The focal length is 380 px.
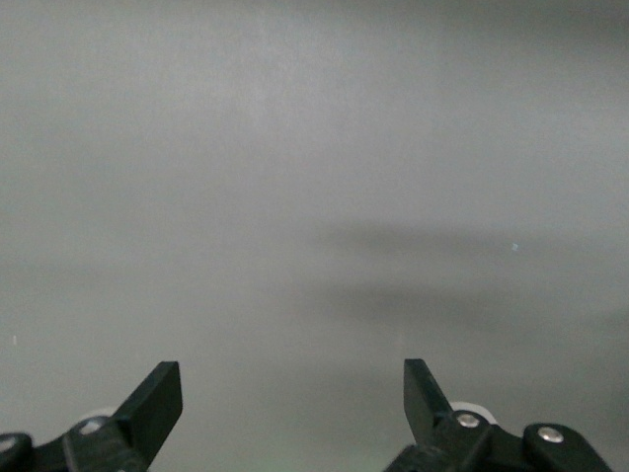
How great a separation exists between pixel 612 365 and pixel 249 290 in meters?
0.516

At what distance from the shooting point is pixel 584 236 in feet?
1.581

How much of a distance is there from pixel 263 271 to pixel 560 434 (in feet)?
1.458

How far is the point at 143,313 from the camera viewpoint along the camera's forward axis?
545mm

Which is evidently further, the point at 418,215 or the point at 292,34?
the point at 418,215

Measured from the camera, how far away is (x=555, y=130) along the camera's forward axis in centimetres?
45.3

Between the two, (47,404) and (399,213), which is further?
(47,404)

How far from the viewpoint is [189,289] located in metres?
0.532

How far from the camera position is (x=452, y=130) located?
461 mm

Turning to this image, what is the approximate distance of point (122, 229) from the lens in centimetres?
51.5

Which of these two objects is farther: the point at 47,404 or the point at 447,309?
the point at 47,404

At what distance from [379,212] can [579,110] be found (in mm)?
262

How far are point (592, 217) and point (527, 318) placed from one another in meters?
0.153

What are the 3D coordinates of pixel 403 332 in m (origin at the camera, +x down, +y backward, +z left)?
(0.134, -0.529, -0.123)

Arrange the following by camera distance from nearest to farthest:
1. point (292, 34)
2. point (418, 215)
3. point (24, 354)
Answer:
point (292, 34) → point (418, 215) → point (24, 354)

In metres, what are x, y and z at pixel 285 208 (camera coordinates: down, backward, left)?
(-0.035, -0.496, 0.037)

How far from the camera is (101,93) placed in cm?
47.3

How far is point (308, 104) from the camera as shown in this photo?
463 millimetres

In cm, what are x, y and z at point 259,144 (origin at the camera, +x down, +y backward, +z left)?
(-11.3, -47.8, 6.9)

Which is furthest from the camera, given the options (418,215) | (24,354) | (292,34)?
(24,354)

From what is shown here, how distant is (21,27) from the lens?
0.460 metres

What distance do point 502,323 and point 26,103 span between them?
68.2cm

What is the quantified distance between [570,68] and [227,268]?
48.3cm
